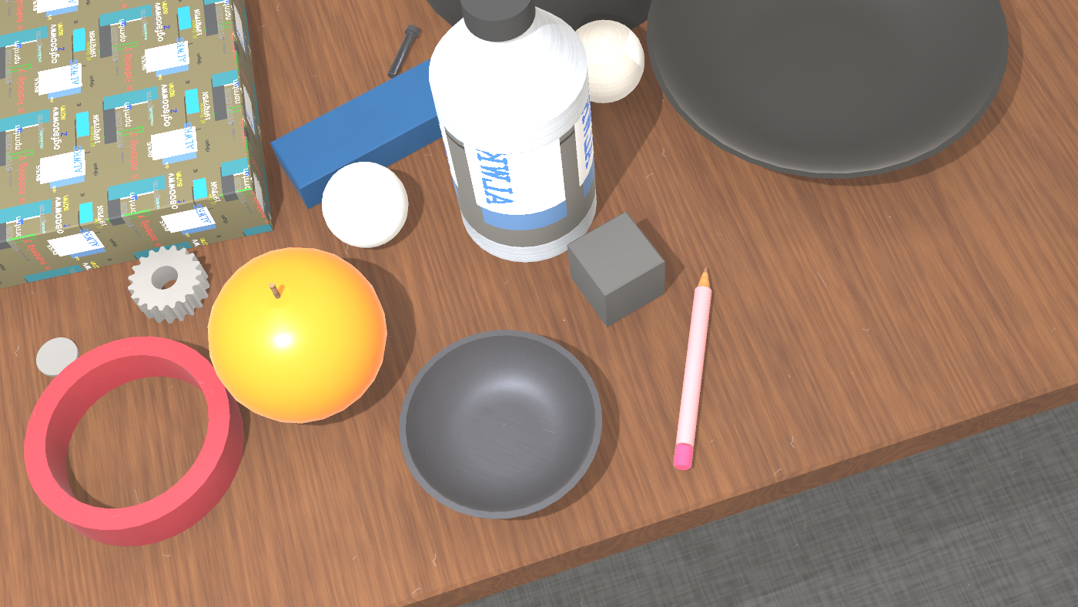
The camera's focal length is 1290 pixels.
real distance the ball at column 611, row 59 to the bowl at column 829, row 77	12.0 cm
measured depth of the surface at column 209, row 588	58.0 cm
the block at column 617, row 268 depth estimate	60.3 cm
